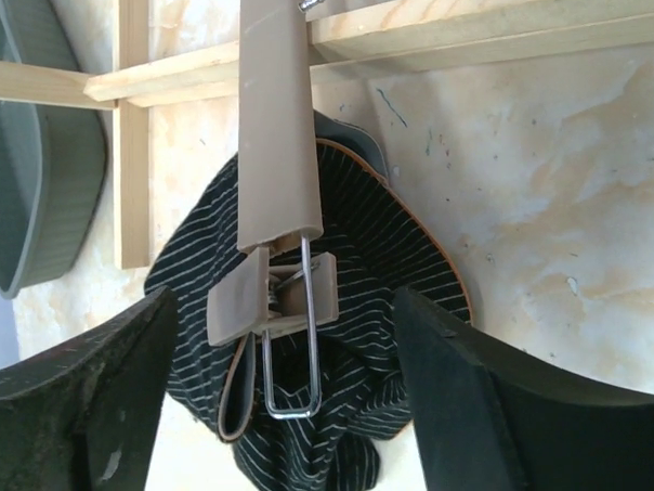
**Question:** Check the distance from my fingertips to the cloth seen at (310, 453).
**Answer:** Estimated at 3.2 inches.

